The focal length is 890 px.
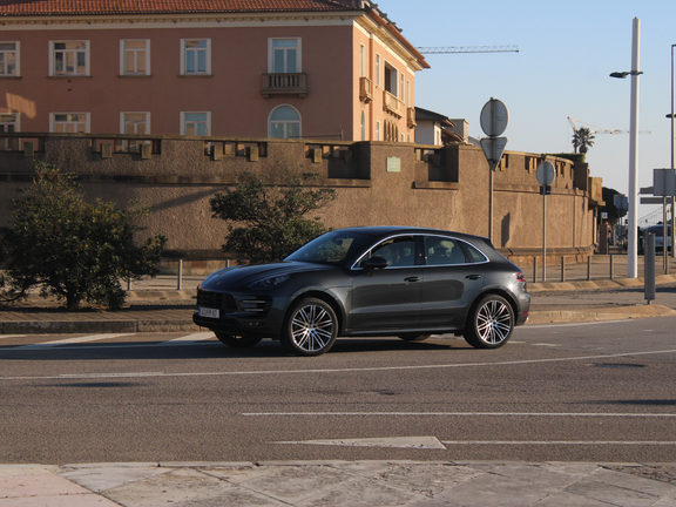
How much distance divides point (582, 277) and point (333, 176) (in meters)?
8.64

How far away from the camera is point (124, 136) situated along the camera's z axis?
26.9 meters

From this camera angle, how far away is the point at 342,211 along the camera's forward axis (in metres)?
29.4

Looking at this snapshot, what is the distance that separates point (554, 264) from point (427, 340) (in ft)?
81.0

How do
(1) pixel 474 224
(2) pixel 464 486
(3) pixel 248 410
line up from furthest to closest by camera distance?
(1) pixel 474 224, (3) pixel 248 410, (2) pixel 464 486

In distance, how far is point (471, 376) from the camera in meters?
9.65

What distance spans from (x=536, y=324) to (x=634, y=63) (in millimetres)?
13488

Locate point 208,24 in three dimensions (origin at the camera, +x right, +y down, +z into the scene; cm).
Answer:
(-586, -1037, 4020)

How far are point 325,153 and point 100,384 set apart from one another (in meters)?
21.0

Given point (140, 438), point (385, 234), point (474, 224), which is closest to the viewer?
point (140, 438)

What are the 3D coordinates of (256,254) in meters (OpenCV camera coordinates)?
(-1.52, 0.01, 16.57)

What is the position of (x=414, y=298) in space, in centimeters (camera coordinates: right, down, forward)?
(98, 58, 1139)

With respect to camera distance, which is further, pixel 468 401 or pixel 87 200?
pixel 87 200

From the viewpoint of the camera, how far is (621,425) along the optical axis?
23.6 ft

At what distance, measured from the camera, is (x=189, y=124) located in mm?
40920

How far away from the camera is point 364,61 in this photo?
140ft

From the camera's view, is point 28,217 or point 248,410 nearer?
point 248,410

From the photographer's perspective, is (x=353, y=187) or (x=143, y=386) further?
(x=353, y=187)

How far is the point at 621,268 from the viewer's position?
35061 mm

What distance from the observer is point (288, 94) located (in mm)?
40525

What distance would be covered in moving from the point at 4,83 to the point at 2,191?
16.1 metres

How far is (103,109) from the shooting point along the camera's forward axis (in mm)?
40691

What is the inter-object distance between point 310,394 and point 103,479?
3431mm
